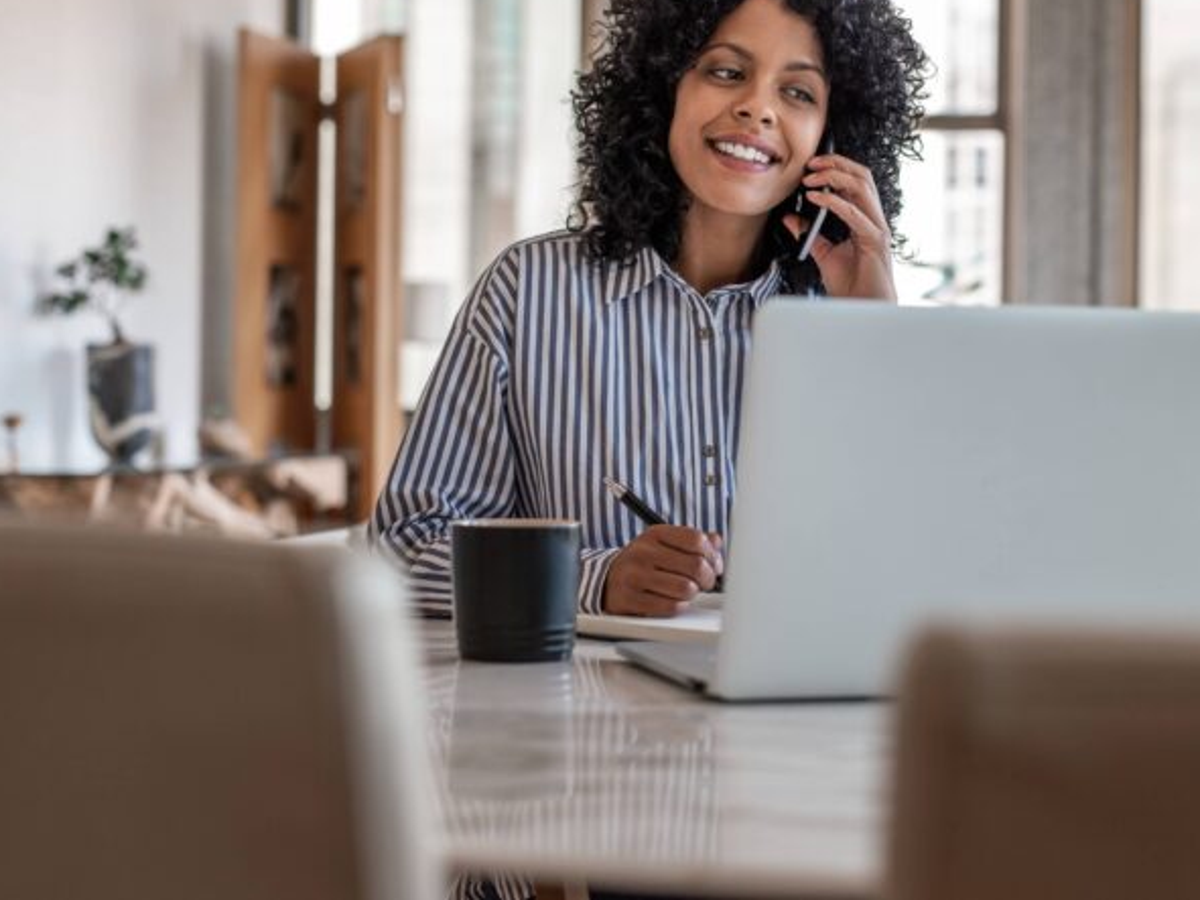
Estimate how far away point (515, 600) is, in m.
1.373
